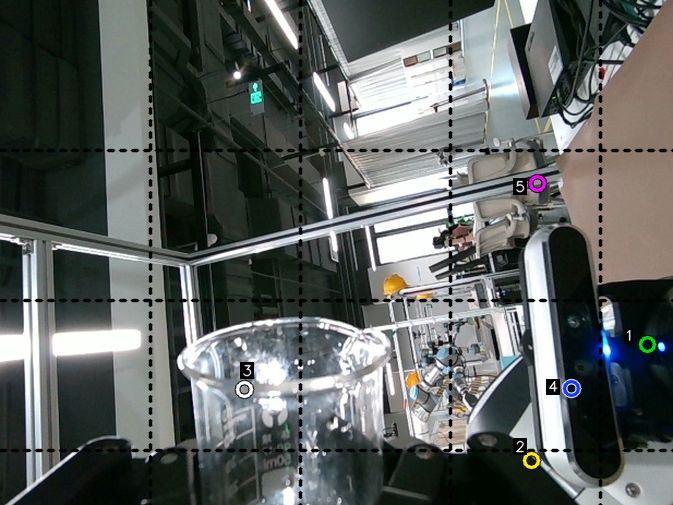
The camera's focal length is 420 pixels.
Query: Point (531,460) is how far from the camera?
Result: 9.4 cm
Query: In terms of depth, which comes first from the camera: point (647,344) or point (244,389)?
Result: point (244,389)
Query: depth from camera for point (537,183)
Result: 111.2 cm
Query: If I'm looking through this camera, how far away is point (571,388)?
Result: 20.4 cm
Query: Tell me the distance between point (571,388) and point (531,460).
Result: 13.2 cm
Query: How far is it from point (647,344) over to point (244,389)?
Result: 23.2 cm
